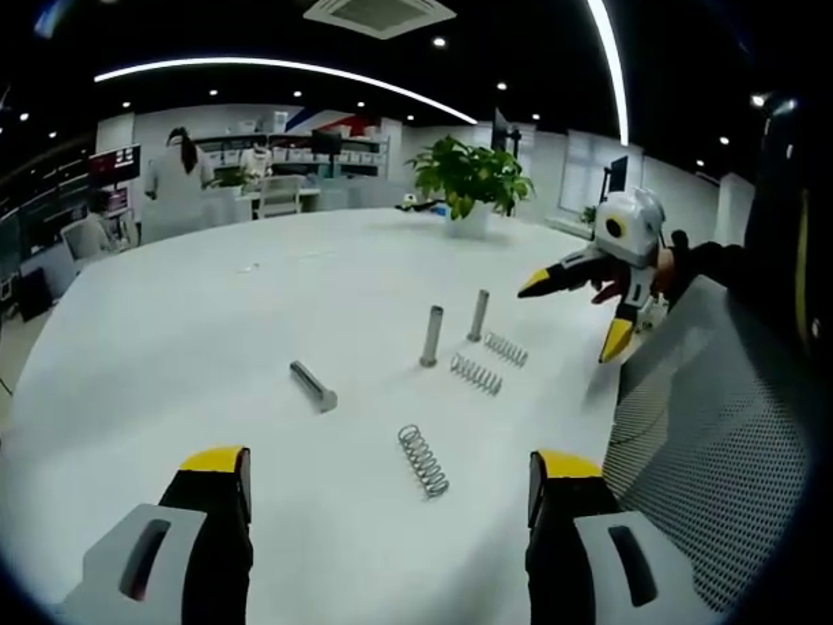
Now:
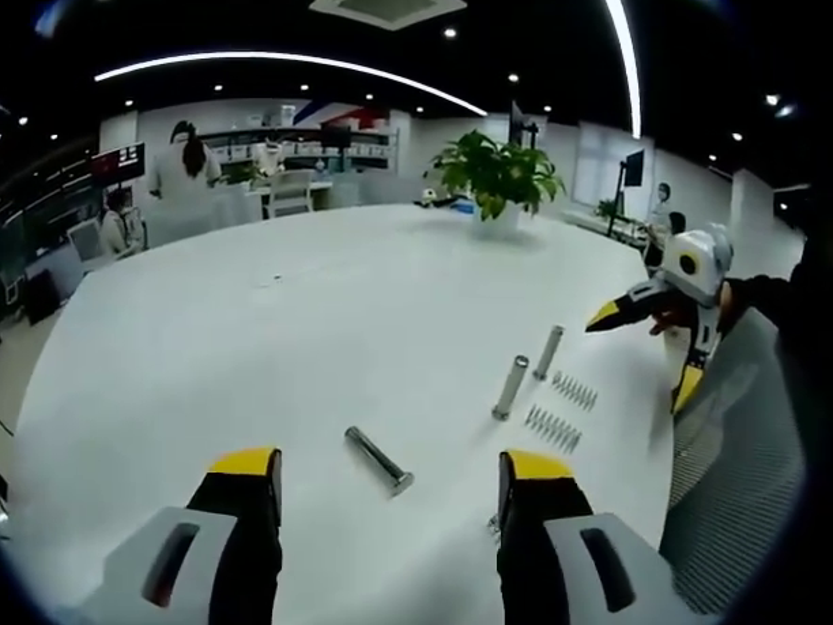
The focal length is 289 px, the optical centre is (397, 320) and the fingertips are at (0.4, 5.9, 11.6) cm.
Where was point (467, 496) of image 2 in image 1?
[385, 417]
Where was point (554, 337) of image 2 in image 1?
[482, 299]
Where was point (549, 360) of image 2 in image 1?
[480, 322]
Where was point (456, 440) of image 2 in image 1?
[384, 377]
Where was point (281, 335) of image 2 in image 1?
[254, 306]
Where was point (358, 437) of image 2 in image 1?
[299, 369]
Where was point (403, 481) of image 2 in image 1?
[326, 396]
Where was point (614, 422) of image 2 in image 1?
[546, 378]
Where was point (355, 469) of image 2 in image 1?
[294, 391]
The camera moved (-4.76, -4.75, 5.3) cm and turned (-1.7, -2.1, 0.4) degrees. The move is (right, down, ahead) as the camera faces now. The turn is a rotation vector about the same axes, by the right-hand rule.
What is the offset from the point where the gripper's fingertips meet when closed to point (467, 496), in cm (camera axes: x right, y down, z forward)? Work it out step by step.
In image 1: (385, 417)
Lens distortion: too large to triangulate
Depth by eye: about 16.1 cm
Right of the camera: about 4.7 cm
Down from the camera: about 11.6 cm
From the fingertips = (right, down, depth) - fingertips = (4.7, 11.6, 16.1) - (0.4, 5.9, 11.6) = (4.3, 5.7, 4.5) cm
Is that point where the fingertips would close? no
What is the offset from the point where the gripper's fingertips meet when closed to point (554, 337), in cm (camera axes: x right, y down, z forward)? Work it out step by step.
In image 1: (482, 299)
Lens distortion: too large to triangulate
Depth by eye: about 24.5 cm
Right of the camera: about 15.0 cm
Down from the camera: about 1.6 cm
From the fingertips = (right, down, depth) - fingertips = (15.0, 1.6, 24.5) - (0.4, 5.9, 11.6) = (14.6, -4.3, 12.9) cm
Is that point where the fingertips would close? no
